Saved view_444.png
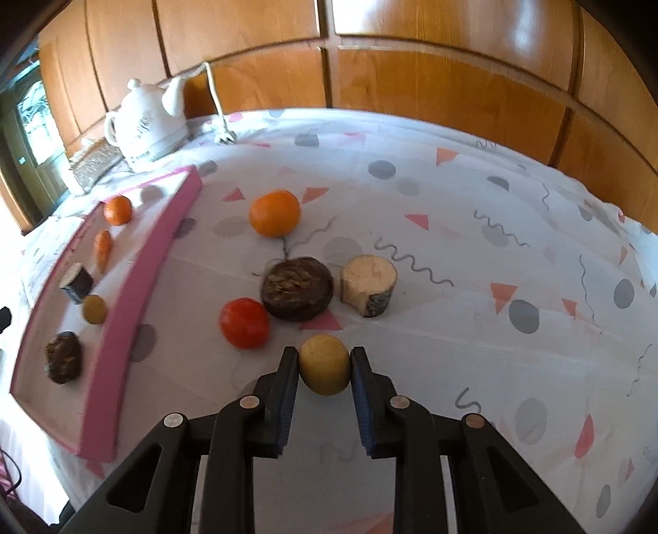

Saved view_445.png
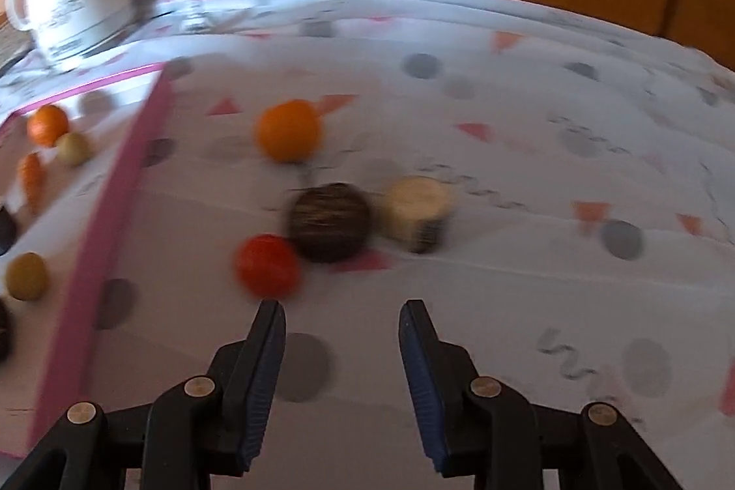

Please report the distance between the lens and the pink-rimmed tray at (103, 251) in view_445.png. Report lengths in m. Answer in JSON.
{"result_m": 0.185}

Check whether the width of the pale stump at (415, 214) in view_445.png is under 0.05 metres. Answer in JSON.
{"result": true}

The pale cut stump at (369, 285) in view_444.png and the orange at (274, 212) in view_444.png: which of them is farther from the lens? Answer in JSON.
{"result": "orange"}

